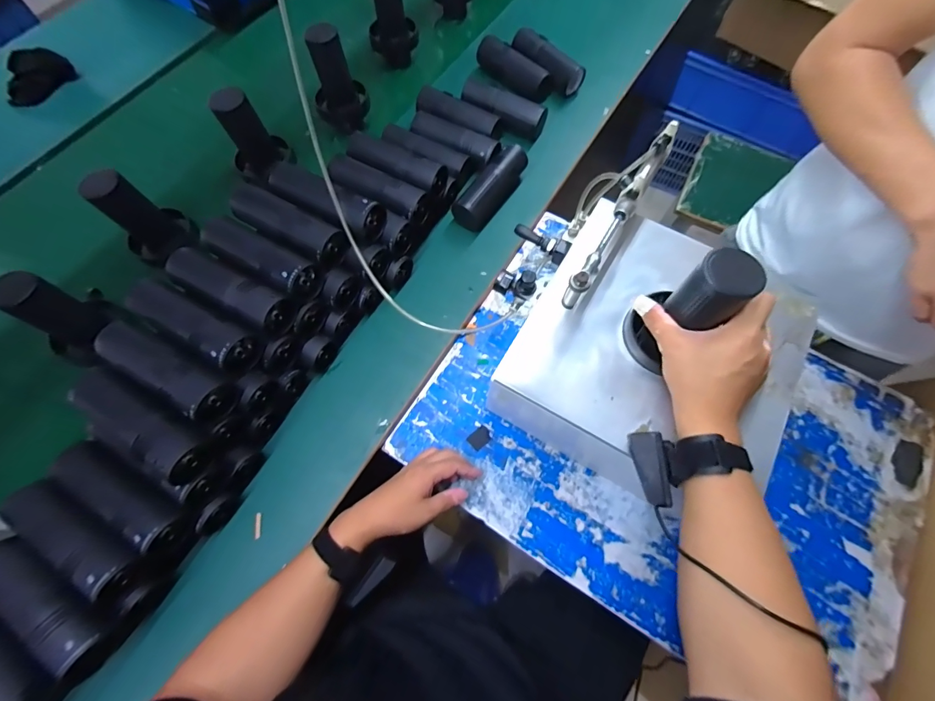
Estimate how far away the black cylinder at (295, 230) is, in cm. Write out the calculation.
Opposite edges: (231, 196), (344, 253)
True size ≈ 17.1 cm
Size in the image = √((344 - 231)² + (253 - 196)²) = 127 px
Focal length ≈ 400 px
Distance = focal length × true size / size in the image = 400 × 17.1 / 127 = 53.9 cm
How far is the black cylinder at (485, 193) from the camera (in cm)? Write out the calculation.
Opposite edges: (523, 149), (459, 225)
True size ≈ 17.6 cm
Size in the image = √((523 - 459)² + (225 - 149)²) = 99 px
Distance = focal length × true size / size in the image = 400 × 17.6 / 99 = 71.1 cm
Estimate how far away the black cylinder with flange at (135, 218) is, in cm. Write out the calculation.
Opposite edges: (89, 173), (177, 249)
True size ≈ 16.7 cm
Size in the image = √((177 - 89)² + (249 - 173)²) = 116 px
Distance = focal length × true size / size in the image = 400 × 16.7 / 116 = 57.6 cm
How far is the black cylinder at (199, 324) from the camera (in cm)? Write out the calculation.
Opposite edges: (128, 291), (253, 361)
True size ≈ 17.2 cm
Size in the image = √((253 - 128)² + (361 - 291)²) = 143 px
Distance = focal length × true size / size in the image = 400 × 17.2 / 143 = 48.1 cm
